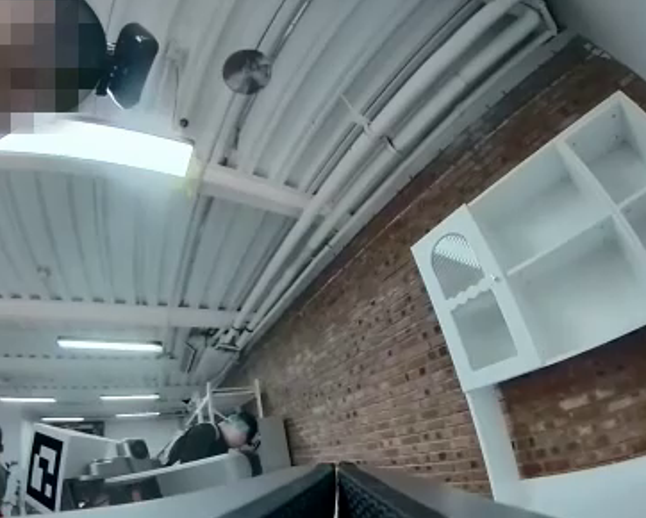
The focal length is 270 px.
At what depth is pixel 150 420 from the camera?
13.806ft

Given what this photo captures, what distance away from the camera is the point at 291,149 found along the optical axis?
1.809 meters

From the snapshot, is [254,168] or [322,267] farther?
[322,267]

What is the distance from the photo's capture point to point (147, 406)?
4276 mm

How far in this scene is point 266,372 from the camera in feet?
9.773

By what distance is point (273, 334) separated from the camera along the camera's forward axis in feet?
9.711

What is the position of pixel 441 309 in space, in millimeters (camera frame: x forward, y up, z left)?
(973, -184, -460)

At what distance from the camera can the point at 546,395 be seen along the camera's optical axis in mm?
777

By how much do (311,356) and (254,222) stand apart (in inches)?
49.32

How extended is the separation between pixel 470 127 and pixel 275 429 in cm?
289.5

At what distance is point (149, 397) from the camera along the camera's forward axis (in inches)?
168.32

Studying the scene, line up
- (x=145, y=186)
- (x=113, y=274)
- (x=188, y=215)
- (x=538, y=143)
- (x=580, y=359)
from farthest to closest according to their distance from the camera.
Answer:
(x=113, y=274)
(x=188, y=215)
(x=145, y=186)
(x=538, y=143)
(x=580, y=359)

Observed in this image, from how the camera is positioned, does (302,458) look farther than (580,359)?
Yes

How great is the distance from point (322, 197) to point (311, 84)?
652 mm

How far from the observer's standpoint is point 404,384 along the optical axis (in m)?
1.390

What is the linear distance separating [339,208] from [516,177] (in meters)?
1.075

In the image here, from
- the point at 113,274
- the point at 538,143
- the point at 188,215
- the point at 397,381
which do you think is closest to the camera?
the point at 538,143

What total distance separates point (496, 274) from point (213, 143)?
5.582 ft

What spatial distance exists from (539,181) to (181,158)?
1.586 metres

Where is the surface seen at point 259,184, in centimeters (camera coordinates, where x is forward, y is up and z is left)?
(189.2, 51.9, 43.5)

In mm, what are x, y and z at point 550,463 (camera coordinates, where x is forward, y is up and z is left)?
(656, -763, -918)

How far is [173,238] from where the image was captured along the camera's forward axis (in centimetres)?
221.5

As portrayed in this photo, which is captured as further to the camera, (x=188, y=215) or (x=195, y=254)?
(x=195, y=254)
